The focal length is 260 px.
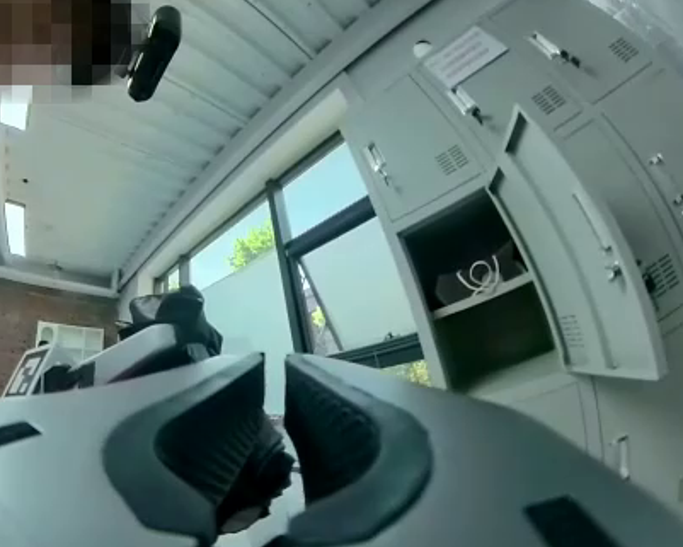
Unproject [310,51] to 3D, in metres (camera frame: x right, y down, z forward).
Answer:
(-0.125, -1.460, 1.328)

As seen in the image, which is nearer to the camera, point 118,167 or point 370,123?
point 370,123

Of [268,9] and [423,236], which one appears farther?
[268,9]

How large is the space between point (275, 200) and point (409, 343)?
1.403 metres

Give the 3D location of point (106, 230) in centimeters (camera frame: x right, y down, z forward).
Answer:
(-279.6, -41.5, 224.1)

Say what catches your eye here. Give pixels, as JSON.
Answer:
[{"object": "coiled white cable", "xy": [476, 278]}]

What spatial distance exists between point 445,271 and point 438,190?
26.8 cm

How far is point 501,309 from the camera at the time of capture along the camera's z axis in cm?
84.9

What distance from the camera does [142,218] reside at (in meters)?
2.307

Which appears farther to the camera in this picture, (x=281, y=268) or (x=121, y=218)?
(x=121, y=218)

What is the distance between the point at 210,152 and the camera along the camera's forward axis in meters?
1.834

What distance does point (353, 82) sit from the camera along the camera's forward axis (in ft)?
4.396

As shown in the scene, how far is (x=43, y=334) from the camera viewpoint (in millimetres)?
2048

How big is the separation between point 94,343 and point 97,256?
1334mm

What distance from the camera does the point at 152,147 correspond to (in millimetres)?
1531

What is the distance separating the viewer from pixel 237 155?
5.726ft

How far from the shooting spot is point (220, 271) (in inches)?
93.02

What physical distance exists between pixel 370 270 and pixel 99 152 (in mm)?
2330
